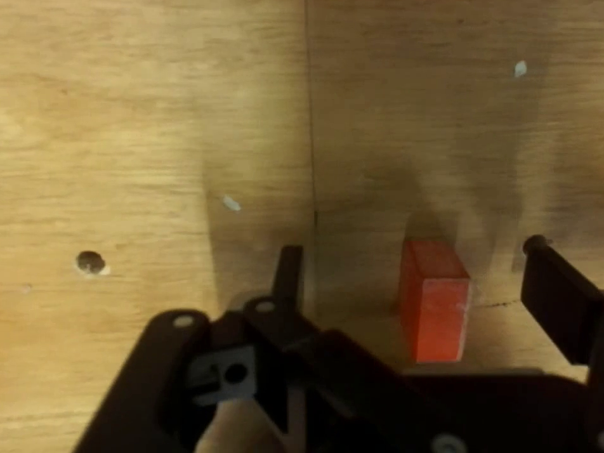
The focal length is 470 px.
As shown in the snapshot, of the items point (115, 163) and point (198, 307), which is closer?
point (115, 163)

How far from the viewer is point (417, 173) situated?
0.505 ft

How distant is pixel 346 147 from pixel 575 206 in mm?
85

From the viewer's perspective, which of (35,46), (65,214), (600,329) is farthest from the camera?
(65,214)

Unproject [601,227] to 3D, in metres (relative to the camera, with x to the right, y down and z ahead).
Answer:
(0.109, 0.000, 0.162)

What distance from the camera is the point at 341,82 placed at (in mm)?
142

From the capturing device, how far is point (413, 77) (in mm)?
140

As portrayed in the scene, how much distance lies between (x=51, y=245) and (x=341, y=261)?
0.329 feet

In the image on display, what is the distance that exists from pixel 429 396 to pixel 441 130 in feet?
0.305

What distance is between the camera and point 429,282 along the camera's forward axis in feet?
0.459

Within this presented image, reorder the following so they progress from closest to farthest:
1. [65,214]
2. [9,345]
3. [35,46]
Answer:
[35,46], [65,214], [9,345]

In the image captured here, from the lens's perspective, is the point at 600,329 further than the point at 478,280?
No

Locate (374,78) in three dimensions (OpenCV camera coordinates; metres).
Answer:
(0.022, -0.045, 0.141)

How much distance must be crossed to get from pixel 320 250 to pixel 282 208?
2.1 cm

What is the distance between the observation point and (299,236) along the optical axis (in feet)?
0.539

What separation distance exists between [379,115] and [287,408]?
91 millimetres

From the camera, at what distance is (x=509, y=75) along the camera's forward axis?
0.459ft

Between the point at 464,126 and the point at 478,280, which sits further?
the point at 478,280

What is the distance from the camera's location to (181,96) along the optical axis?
144 mm

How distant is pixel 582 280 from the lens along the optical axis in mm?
128

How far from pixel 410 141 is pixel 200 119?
67 millimetres

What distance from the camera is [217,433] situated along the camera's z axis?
0.205 m

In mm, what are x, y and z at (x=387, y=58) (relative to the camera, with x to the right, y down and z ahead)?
(26, -50, 138)
